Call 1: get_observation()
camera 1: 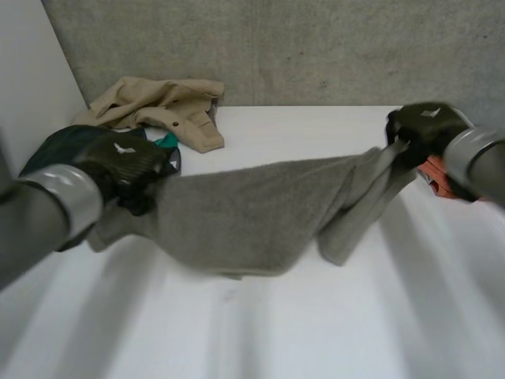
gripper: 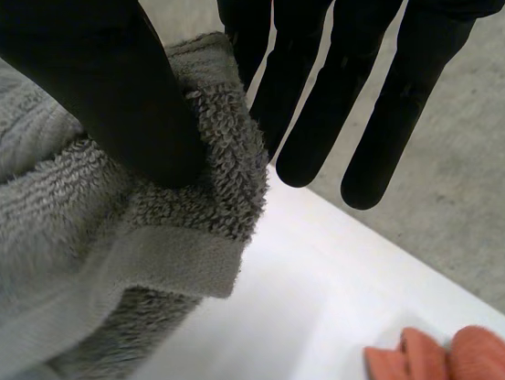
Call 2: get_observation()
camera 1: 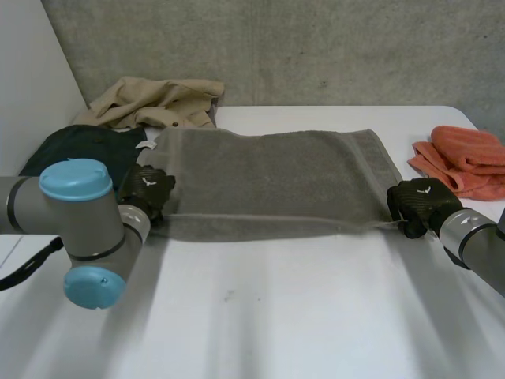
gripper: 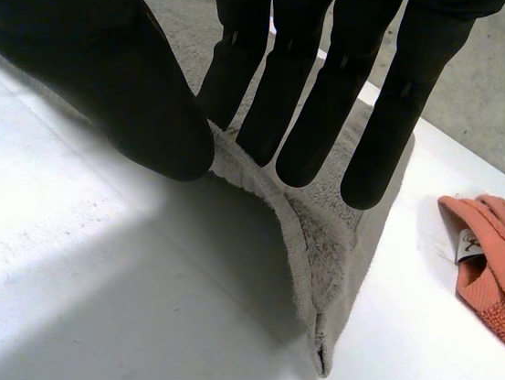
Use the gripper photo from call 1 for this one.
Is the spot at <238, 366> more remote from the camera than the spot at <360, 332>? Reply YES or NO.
NO.
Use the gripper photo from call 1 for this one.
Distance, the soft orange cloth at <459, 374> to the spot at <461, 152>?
33.7 cm.
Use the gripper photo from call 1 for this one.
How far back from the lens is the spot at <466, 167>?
54.3 cm.
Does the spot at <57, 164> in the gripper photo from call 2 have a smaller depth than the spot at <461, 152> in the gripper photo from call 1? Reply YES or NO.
YES.
